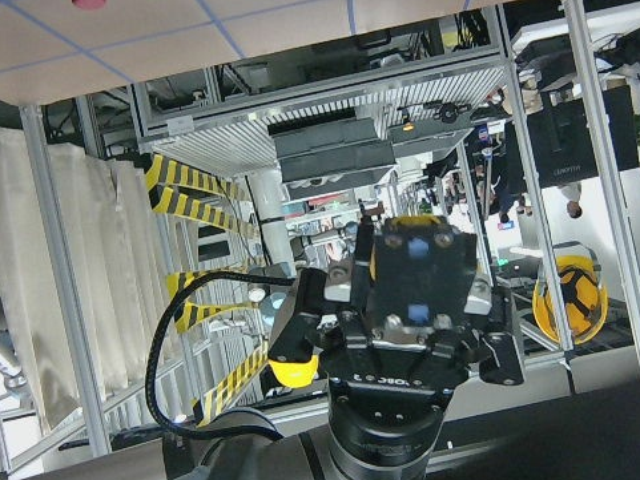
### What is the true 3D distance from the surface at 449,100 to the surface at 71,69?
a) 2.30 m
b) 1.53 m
b

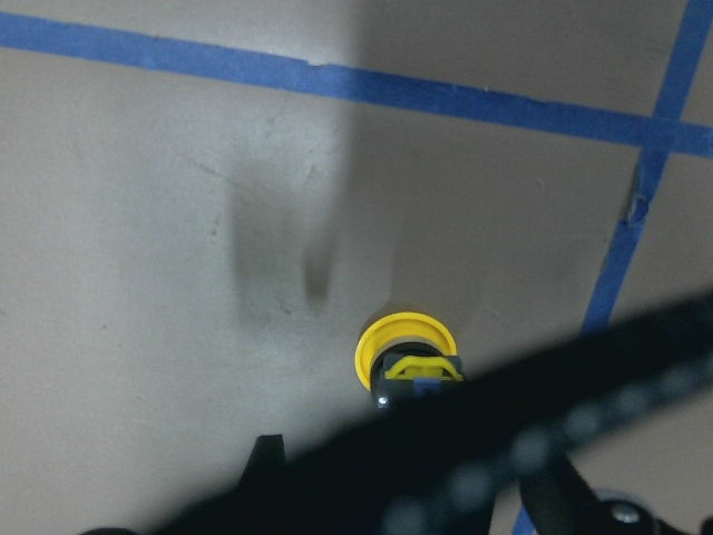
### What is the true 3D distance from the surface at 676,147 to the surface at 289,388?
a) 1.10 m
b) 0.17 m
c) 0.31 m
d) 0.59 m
b

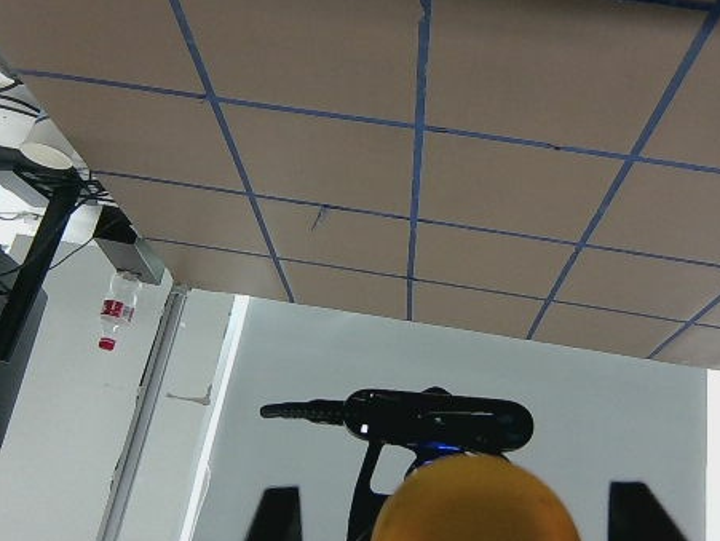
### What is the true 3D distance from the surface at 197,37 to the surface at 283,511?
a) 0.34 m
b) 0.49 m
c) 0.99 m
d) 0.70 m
d

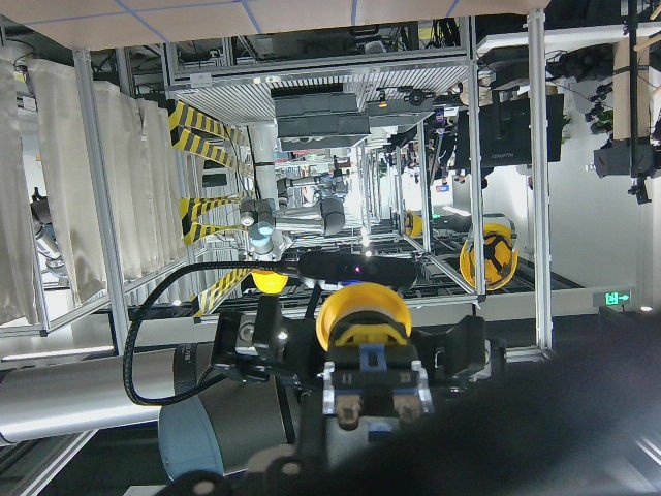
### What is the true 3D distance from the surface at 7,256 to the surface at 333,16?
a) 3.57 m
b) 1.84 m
b

